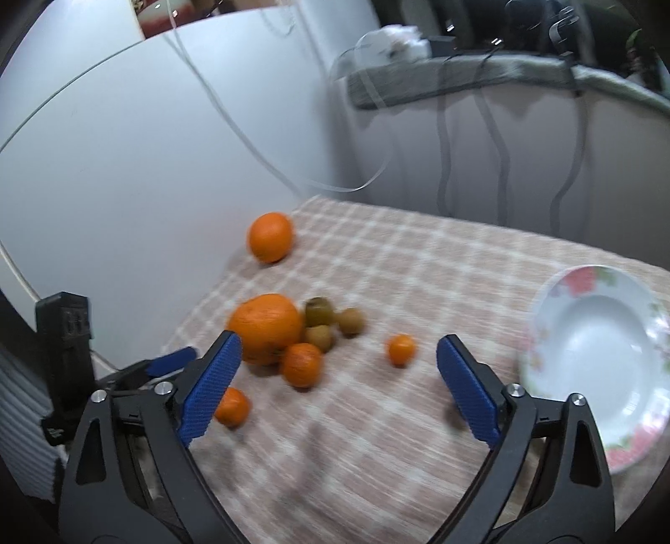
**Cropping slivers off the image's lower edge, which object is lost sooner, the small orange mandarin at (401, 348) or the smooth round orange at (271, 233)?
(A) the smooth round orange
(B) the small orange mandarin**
B

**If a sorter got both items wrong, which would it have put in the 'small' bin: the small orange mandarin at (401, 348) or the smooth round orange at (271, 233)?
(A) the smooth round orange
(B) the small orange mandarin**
A

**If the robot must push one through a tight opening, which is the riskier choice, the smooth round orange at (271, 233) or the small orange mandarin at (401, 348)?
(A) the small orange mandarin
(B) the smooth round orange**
B

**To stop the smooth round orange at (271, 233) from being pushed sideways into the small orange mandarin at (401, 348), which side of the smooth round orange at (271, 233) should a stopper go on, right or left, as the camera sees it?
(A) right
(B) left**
A

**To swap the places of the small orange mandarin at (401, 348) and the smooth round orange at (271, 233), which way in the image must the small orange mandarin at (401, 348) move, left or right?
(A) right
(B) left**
B

